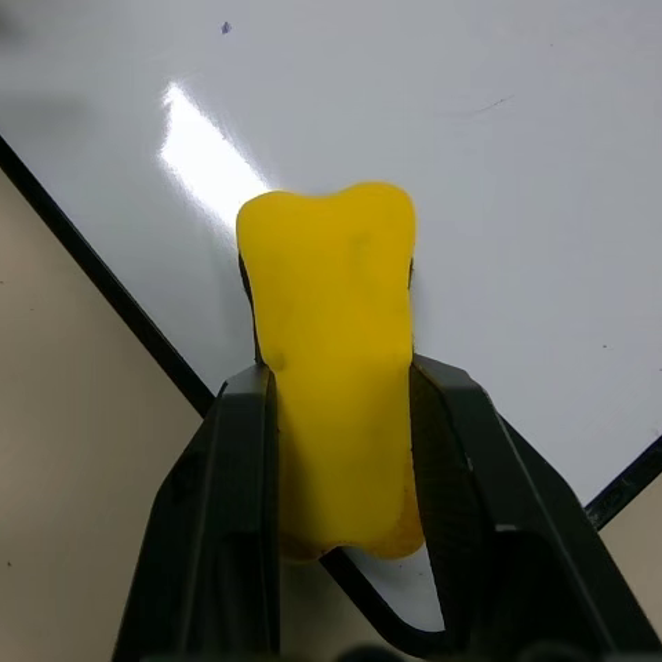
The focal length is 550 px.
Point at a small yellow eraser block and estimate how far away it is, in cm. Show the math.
Pixel: (326, 258)
Endpoints: (325, 196), (335, 544)
Size in the image = √((335 - 325)² + (544 - 196)²) = 348 px
Physical size ≈ 6.4 cm
Distance from the camera = focal length · physical size / size in the image = 550 · 6.4 / 348 = 10.1 cm
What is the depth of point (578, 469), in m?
0.11
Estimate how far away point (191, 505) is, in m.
0.07
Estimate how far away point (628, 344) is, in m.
0.11
